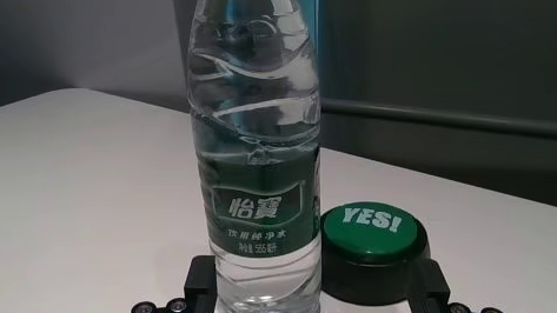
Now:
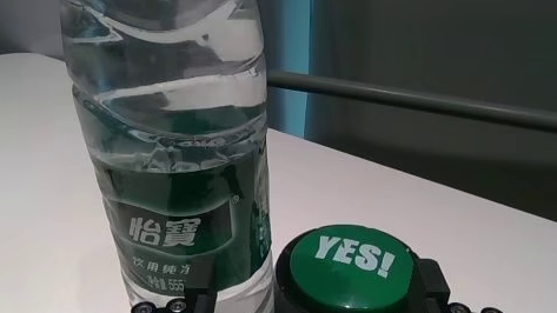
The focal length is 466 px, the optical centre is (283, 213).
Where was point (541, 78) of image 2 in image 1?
[526, 90]
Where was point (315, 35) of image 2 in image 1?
[324, 62]
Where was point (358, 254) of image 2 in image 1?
[374, 218]
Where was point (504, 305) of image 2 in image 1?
[488, 257]
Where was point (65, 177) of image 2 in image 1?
[134, 183]
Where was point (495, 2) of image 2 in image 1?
[481, 27]
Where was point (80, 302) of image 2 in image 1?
[166, 268]
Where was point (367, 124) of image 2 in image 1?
[375, 137]
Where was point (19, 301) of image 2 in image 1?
[120, 269]
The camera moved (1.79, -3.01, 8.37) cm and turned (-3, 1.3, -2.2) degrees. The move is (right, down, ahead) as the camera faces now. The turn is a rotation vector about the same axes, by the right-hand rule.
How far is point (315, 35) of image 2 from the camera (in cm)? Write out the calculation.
Match in image 1: (324, 62)
Lens distortion: small
Without the rotation = (324, 62) rotated by (3, -1.3, 2.2) degrees = (320, 36)
Shift in x = 320 − 315 = 5 px, too small to triangulate
Estimated depth ≈ 78.3 cm
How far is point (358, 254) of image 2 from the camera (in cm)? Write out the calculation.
Match in image 1: (374, 218)
Lens distortion: small
Without the rotation = (374, 218) rotated by (3, -1.3, 2.2) degrees = (363, 197)
Shift in y = 197 − 254 = -57 px
Pixels from centre = 197 − 213 = -16 px
Depth = (focal length × move down − pixels from centre × move ahead) / shift = (466 × (-3.01) − (-16) × 8.37) / (-57) = (-1402.66 − (-133.92)) / (-57) = -1268.74 / (-57) = 22.3 cm
